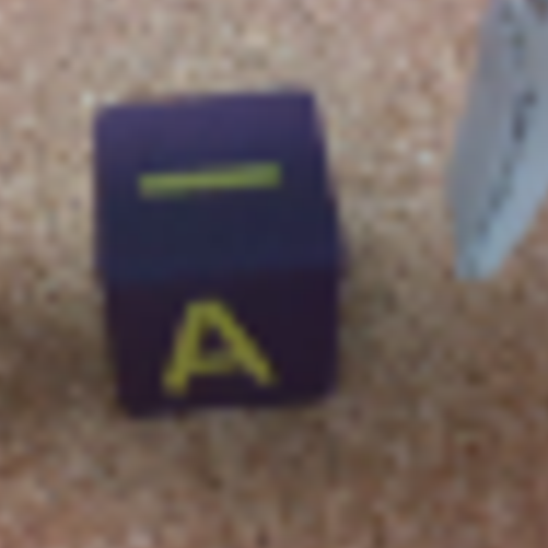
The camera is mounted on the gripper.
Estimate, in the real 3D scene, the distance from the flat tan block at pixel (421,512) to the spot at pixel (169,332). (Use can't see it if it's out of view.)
can't see it
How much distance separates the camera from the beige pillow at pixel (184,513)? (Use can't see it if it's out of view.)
can't see it
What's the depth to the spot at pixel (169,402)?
7.5 in
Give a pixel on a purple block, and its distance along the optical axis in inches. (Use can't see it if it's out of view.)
(215,250), 6.6 in
